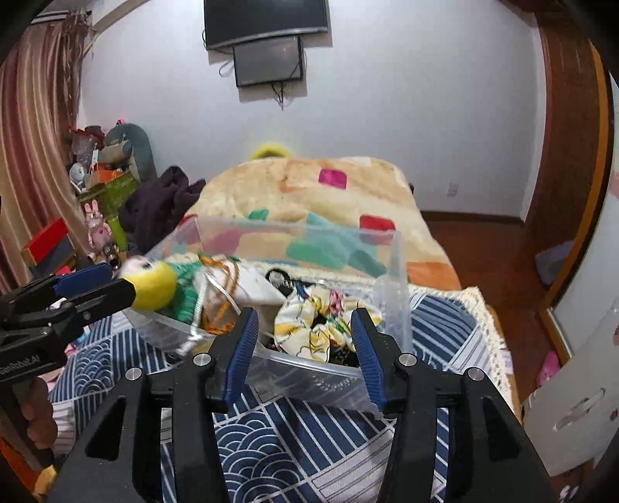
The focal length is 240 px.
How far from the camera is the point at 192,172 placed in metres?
1.518

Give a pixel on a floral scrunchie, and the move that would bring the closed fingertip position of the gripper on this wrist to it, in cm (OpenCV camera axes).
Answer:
(322, 329), offset (1.2, 1.2, 2.7)

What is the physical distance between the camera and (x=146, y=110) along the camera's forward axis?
1204 mm

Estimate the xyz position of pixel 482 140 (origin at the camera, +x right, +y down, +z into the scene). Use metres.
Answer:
(1.277, -0.830, 1.186)

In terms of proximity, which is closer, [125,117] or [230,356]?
[230,356]

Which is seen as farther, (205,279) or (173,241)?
(173,241)

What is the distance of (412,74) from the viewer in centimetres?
101.9

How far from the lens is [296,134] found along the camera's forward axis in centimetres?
134.5

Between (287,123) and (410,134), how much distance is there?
2.580ft

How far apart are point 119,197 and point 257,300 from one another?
1.631m

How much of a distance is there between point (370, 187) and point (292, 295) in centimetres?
59.1

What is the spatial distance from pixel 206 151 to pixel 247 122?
1.163 ft

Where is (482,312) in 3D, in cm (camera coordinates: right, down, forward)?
(21.8, 6.7, 22.4)

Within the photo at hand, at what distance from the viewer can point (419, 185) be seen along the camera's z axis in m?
1.479

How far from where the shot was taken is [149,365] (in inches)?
7.58

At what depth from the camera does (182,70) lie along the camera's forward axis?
105.6 cm

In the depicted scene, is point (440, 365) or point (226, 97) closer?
point (440, 365)

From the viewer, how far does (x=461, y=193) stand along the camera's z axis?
146.7cm
